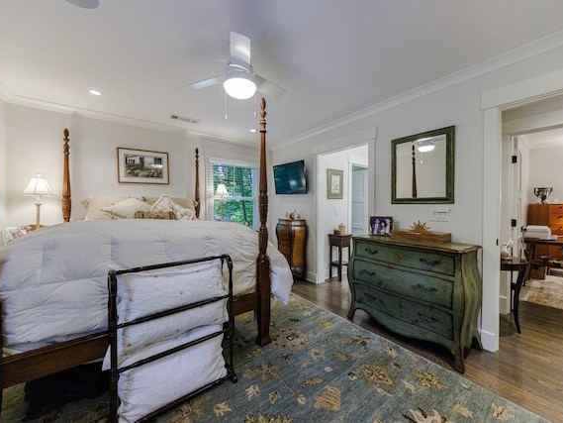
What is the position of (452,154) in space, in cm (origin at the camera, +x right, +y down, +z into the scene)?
(170, -56, 222)

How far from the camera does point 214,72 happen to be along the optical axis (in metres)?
2.29

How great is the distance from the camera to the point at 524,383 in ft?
5.13

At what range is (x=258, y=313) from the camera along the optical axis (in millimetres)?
2112

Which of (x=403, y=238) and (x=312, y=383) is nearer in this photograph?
(x=312, y=383)

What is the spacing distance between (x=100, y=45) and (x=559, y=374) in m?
4.31

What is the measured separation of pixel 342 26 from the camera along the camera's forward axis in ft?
5.31

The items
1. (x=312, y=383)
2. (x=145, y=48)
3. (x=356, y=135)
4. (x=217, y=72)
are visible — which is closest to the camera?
(x=312, y=383)

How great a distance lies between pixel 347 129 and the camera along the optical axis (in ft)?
11.0

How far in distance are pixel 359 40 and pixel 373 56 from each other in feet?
0.89

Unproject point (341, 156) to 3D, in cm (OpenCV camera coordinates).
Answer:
(112, -101, 423)

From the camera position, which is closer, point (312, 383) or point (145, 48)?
point (312, 383)

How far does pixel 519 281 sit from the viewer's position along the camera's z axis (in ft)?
7.20

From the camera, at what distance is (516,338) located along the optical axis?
2.12m

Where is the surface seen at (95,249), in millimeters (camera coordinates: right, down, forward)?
(-1067, 218, 1410)

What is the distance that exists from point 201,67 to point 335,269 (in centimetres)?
367

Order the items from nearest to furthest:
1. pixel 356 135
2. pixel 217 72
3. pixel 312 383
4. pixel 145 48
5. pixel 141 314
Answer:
pixel 141 314
pixel 312 383
pixel 145 48
pixel 217 72
pixel 356 135

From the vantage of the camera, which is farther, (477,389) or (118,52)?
(118,52)

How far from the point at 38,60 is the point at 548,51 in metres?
4.20

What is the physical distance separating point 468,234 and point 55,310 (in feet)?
10.1

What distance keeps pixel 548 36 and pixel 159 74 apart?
3231mm

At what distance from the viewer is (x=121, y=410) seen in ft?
4.36

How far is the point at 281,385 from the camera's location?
1.63 m
